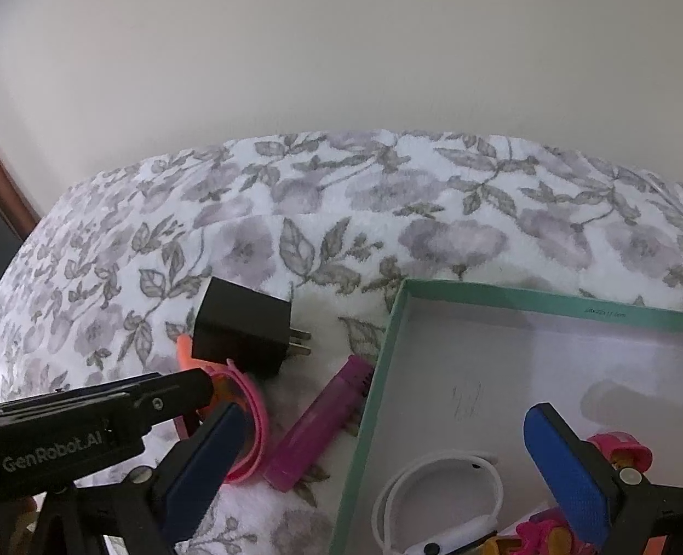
Q: Pixel (509, 303) is how far from the camera, in centimeters? Answer in a sentence.
A: In this image, the depth of pixel (509, 303) is roughly 16.1 cm.
Q: Does pixel (534, 314) appear deeper in the image than pixel (555, 155)?
A: nope
Q: Identify the one closer to the camera: pixel (308, 29) or pixel (275, 82). Answer in a sentence.
A: In the depth comparison of pixel (308, 29) and pixel (275, 82), the closer one is pixel (308, 29).
Q: If you measured from the camera, would pixel (314, 198) or pixel (508, 295) be closer? Answer in a sentence.
A: Between pixel (314, 198) and pixel (508, 295), the lens is nearest to pixel (508, 295).
